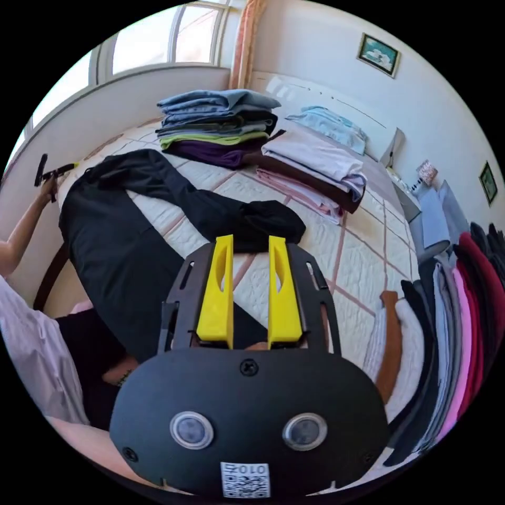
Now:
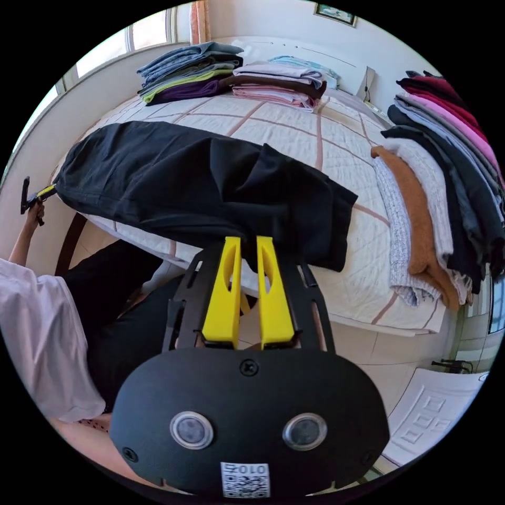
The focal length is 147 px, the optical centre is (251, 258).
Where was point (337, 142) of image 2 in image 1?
[350, 288]
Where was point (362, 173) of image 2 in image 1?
[358, 335]
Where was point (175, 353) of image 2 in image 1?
on the gripper
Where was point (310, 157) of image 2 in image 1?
hidden
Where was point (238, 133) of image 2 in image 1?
[246, 282]
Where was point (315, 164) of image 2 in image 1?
hidden
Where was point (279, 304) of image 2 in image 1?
moved
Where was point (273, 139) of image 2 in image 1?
hidden
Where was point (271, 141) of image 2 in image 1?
hidden
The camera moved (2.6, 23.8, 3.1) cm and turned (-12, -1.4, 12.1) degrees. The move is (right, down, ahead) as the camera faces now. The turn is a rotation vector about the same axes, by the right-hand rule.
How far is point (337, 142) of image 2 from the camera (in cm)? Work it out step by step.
Same point in image 1: (350, 288)
Lens distortion: too large to triangulate
Depth by eye ≈ 25.3 cm
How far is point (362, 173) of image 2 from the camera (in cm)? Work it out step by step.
Same point in image 1: (358, 335)
Lens distortion: too large to triangulate
Depth by eye ≈ 22.5 cm
